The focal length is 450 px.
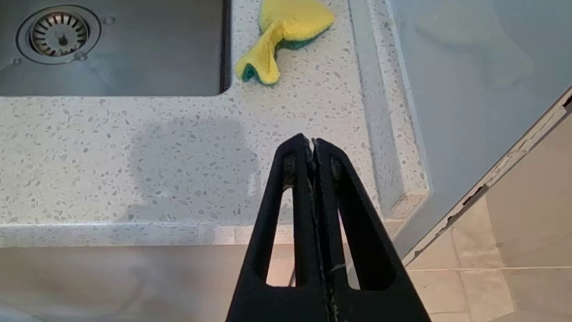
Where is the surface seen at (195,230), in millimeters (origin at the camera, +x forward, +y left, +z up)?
(287, 58, -45)

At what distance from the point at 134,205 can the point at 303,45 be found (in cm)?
18.3

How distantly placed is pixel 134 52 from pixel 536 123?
0.57m

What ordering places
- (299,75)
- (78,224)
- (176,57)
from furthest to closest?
(176,57), (299,75), (78,224)

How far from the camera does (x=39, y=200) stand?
0.927 ft

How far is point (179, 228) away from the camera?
28.4cm

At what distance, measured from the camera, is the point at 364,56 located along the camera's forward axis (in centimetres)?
34.6

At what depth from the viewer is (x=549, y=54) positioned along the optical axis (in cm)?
17.5

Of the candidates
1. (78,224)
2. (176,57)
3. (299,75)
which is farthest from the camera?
(176,57)

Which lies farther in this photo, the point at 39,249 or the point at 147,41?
the point at 147,41

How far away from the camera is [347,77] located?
355mm

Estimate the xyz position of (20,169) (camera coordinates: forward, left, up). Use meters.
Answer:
(0.291, 0.177, -0.006)

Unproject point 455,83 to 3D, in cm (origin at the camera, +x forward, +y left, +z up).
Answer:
(24.4, -9.0, 4.1)

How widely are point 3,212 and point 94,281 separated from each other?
0.11 metres

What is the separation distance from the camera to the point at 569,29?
0.17 metres

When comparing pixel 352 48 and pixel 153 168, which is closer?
pixel 153 168

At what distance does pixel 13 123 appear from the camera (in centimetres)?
30.7

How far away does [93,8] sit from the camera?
672 mm

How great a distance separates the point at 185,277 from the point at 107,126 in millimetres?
138

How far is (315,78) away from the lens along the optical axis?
0.35 m

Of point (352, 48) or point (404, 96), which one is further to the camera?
point (352, 48)

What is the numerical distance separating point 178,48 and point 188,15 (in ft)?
0.22

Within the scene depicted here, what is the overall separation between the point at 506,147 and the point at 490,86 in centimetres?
3.0
